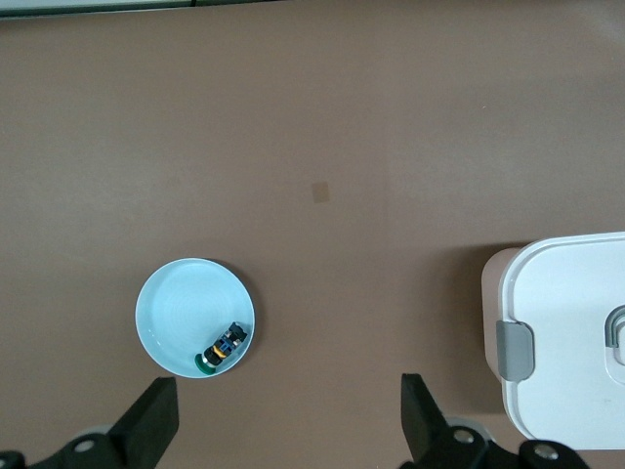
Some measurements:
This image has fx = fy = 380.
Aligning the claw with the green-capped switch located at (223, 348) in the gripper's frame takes 12.5 centimeters left and 13.1 centimeters down.
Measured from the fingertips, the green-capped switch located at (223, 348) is 41.7 centimeters away.
